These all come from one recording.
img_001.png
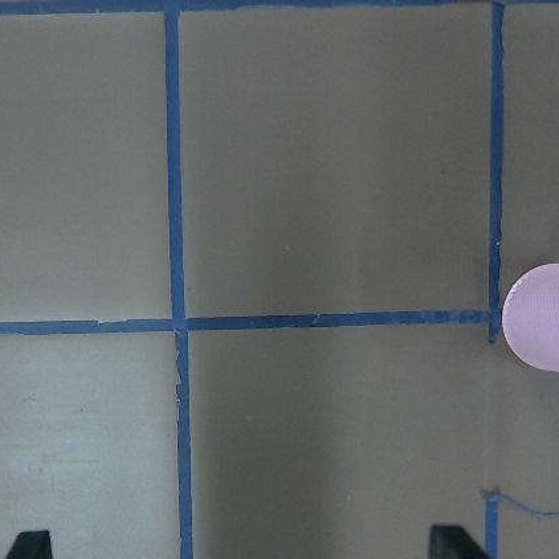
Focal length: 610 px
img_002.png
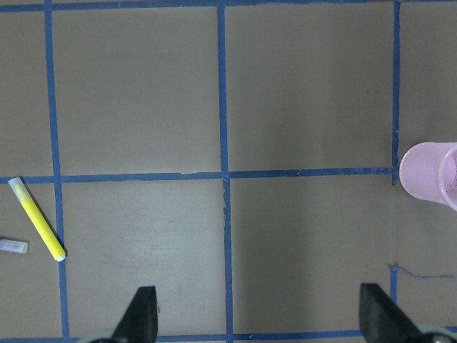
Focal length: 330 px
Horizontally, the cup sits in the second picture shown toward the right.
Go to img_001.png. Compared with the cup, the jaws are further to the left in the image.
